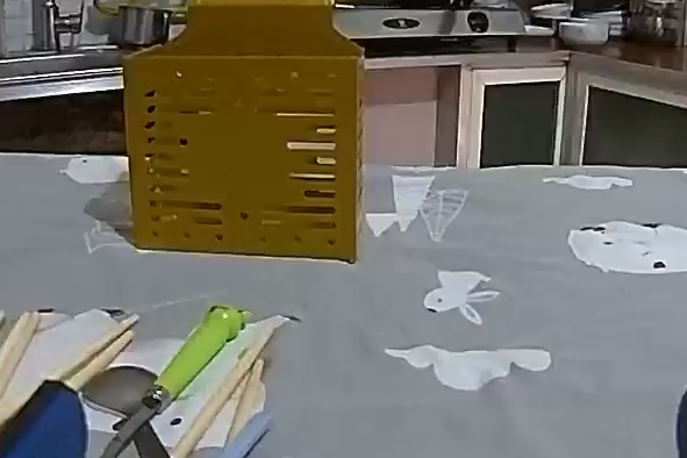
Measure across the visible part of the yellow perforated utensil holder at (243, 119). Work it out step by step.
True size ≈ 15.2 cm
Edge pixels: (126, 124), (359, 127)
Size in pixels = √((359 − 126)² + (127 − 124)²) = 233 px
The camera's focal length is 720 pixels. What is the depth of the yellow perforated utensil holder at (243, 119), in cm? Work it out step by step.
Depth = focal length × true size ÷ size in pixels = 720 × 15.2 ÷ 233 = 47.0 cm
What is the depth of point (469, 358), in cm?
34.0
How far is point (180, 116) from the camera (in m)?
0.441
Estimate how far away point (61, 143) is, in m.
1.220
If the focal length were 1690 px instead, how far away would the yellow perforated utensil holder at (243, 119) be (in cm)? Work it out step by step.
Depth = focal length × true size ÷ size in pixels = 1690 × 15.2 ÷ 233 = 110.2 cm
